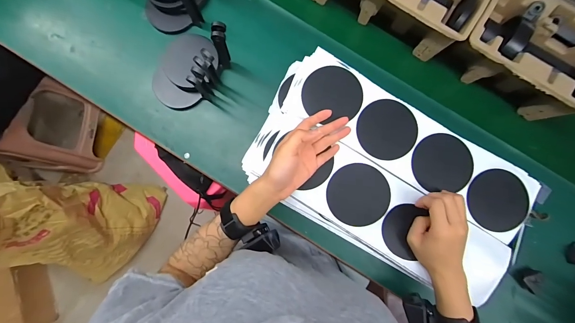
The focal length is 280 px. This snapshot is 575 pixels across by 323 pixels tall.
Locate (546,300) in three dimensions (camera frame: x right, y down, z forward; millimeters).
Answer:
(454, 243, 484)

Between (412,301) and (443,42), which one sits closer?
(412,301)

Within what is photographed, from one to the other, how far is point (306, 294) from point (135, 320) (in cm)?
17.1

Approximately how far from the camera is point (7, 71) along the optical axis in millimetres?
715

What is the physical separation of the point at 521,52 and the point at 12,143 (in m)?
1.289

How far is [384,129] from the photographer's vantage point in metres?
0.427

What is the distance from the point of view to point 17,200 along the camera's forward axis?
650mm

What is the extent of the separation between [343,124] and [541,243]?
40.0cm

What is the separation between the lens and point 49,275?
1.157 meters

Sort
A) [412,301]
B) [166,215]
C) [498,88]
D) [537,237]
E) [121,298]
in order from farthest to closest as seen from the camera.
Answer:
[166,215]
[498,88]
[537,237]
[412,301]
[121,298]

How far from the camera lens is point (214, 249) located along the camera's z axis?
425mm

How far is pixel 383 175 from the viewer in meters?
0.420

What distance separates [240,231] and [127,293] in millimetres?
154

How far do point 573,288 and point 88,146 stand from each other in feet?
4.799

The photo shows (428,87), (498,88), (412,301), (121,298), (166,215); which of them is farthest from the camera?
(166,215)

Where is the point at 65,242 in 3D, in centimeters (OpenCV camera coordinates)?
(-67.8, 24.9, 84.4)

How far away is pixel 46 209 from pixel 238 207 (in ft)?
2.126

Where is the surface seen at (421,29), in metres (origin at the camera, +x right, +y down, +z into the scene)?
(0.239, -0.236, 0.492)

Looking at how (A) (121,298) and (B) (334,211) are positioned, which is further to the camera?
(B) (334,211)

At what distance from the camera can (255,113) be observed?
0.521 m

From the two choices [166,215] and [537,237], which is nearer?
[537,237]

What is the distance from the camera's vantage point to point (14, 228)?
2.278 feet

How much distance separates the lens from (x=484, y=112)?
57.9cm
